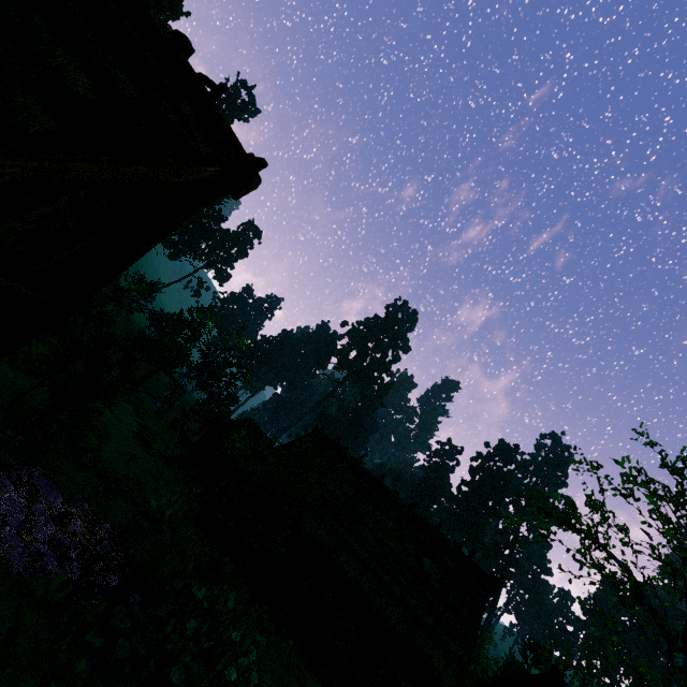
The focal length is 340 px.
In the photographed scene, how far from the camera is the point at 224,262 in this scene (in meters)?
67.7

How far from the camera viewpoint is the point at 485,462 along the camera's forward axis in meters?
71.4

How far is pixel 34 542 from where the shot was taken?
8.67 metres

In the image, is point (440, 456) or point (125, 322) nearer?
point (125, 322)

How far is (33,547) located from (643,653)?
114 meters

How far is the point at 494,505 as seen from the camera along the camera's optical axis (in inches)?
2751

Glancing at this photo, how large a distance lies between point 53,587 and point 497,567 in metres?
75.8

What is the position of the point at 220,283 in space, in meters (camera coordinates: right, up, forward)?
(-24.55, 11.90, 68.62)

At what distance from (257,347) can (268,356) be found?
129 inches

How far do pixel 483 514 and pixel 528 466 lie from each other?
16763 millimetres

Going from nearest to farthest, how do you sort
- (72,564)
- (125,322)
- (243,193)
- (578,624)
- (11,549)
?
(243,193)
(11,549)
(72,564)
(125,322)
(578,624)

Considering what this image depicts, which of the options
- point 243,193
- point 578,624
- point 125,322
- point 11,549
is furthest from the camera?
point 578,624

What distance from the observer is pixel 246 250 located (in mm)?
70500

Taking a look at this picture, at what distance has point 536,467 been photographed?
76.8 metres

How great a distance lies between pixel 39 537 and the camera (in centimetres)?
939

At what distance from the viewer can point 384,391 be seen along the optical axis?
247 feet

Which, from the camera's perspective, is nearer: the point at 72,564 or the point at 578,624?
the point at 72,564

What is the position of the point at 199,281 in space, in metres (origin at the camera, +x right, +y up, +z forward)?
(-29.19, 12.48, 69.44)

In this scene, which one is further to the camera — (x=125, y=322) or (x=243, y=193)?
(x=125, y=322)

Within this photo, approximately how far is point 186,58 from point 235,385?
4296 centimetres

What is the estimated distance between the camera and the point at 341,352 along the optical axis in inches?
3041

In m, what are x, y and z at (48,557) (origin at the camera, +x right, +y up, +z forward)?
(-7.47, -5.43, 8.70)

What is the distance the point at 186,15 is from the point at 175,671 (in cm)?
5566
